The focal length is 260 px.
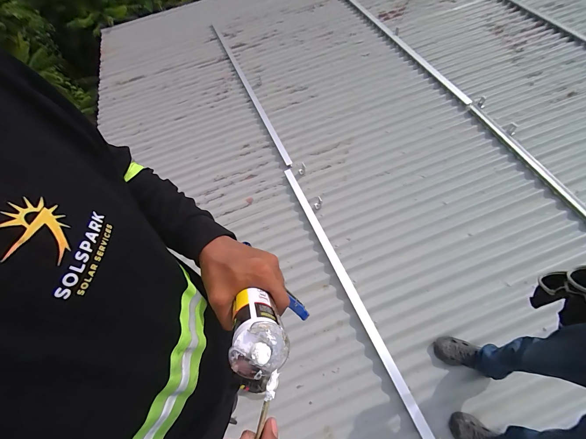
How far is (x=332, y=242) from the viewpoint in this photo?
58.82 inches

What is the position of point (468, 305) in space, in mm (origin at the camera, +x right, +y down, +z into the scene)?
(835, 409, 1239)

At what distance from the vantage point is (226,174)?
1.872 m

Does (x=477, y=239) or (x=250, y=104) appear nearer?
(x=477, y=239)

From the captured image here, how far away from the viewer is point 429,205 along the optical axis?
152.5cm

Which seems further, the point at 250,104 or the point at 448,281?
the point at 250,104

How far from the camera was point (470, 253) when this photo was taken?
53.18 inches

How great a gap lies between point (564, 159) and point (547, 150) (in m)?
0.094

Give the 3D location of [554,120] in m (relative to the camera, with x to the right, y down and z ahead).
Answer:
(1.617, -0.615, 1.609)

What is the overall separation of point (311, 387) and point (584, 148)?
2008 mm

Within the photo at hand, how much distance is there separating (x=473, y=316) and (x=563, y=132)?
1288 mm

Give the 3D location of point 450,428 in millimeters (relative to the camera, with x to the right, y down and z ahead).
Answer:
(622, 825, 1026)

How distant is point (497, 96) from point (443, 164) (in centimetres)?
73.5

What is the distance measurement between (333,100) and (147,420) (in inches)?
90.48

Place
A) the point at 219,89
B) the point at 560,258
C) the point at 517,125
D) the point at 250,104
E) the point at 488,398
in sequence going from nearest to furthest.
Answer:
the point at 488,398, the point at 560,258, the point at 517,125, the point at 250,104, the point at 219,89

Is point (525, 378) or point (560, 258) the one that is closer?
point (525, 378)

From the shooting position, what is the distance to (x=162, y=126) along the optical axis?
249.0 centimetres

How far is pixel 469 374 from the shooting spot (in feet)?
3.604

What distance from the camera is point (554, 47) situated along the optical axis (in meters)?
1.873

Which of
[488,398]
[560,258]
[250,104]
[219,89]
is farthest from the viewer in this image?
[219,89]

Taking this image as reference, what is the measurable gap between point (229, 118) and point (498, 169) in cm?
201.9

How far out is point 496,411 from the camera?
1036 mm

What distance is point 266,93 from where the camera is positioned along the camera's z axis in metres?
2.371
